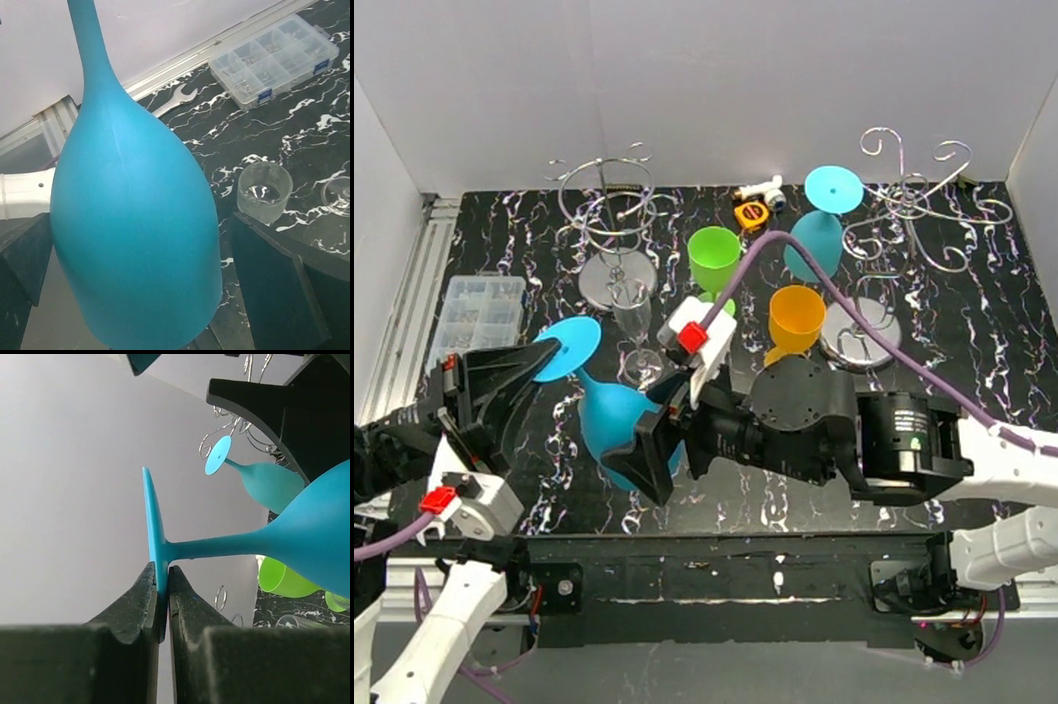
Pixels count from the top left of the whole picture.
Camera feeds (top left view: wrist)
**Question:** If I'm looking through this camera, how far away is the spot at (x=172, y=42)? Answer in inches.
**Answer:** 29.1

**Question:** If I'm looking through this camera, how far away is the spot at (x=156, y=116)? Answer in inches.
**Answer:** 25.3

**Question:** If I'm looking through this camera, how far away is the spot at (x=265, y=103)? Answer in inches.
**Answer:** 24.5

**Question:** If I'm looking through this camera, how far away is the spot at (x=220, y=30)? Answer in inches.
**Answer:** 30.9

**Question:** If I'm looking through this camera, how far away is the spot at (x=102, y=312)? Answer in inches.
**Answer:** 5.0

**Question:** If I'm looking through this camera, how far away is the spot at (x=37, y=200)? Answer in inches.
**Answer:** 15.9

